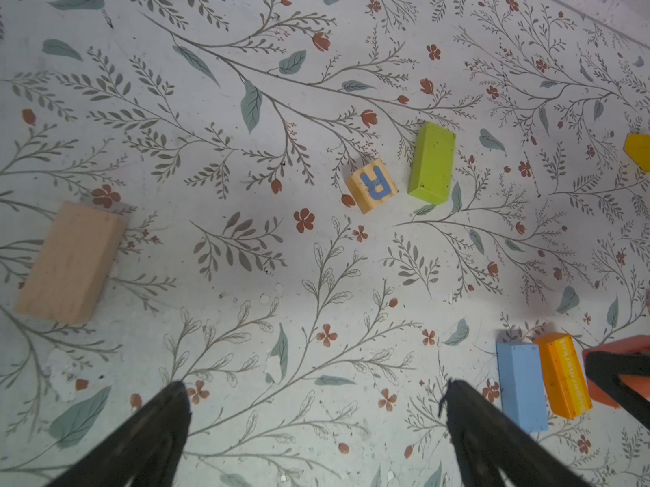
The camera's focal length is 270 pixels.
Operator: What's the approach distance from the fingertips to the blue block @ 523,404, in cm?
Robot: 7.2
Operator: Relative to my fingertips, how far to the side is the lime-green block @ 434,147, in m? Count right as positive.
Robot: 0.100
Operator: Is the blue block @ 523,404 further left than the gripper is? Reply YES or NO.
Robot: NO.
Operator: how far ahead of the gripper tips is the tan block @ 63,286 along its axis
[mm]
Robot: 62
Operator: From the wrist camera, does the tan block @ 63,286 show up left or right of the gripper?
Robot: left
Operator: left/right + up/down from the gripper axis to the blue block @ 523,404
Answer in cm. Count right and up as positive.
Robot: 15.8, -11.1
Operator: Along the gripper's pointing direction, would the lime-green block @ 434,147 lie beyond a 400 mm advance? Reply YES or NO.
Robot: NO.
